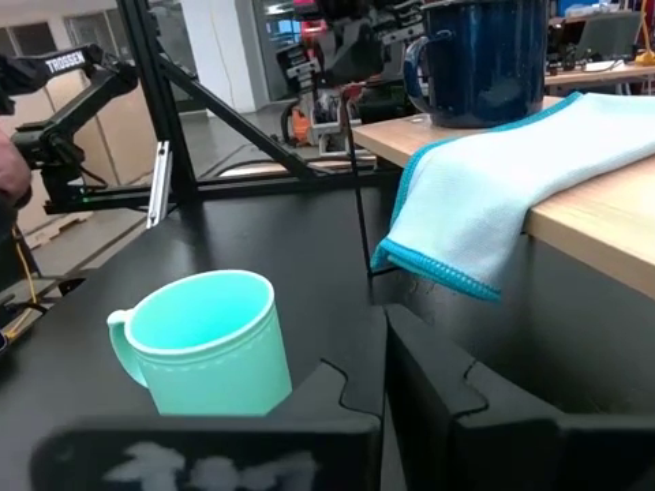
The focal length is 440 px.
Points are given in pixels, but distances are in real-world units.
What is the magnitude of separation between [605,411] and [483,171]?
17.7cm

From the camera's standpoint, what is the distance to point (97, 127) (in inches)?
128.83

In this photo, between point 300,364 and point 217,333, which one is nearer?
point 217,333

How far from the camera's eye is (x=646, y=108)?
10.14 inches

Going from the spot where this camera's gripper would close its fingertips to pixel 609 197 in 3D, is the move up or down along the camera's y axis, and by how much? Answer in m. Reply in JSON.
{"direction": "up", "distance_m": 0.039}

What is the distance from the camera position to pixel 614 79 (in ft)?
5.289

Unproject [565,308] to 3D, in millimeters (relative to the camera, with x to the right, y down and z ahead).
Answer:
(199, 53, 362)

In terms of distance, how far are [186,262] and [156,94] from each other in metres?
0.317

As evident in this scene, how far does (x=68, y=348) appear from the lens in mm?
414

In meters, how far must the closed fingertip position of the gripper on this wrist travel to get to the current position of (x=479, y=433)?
0.058

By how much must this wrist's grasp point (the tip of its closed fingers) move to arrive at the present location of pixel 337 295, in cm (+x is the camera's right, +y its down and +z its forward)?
(-0.3, 3.0, 32.5)

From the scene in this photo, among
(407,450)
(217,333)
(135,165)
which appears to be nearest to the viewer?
(407,450)

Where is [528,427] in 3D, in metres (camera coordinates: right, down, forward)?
(0.019, 0.017, 0.040)

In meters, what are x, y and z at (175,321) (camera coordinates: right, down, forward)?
(-0.098, 0.049, 0.287)

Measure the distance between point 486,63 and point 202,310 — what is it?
262 millimetres

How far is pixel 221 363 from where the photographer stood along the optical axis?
23.2cm

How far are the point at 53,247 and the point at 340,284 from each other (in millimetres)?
3409

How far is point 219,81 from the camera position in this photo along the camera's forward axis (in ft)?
15.601

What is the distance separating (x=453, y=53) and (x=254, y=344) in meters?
0.245

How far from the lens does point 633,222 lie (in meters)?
0.160

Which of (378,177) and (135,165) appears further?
(135,165)

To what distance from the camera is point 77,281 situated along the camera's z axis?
55.1 cm

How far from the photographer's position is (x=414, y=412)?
77 millimetres

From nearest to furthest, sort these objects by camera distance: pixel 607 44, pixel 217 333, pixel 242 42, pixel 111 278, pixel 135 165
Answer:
pixel 217 333
pixel 111 278
pixel 607 44
pixel 135 165
pixel 242 42

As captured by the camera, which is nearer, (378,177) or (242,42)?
(378,177)

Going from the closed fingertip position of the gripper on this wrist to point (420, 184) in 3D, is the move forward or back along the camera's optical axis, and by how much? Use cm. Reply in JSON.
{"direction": "forward", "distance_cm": 13.7}

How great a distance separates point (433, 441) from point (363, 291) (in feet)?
1.199
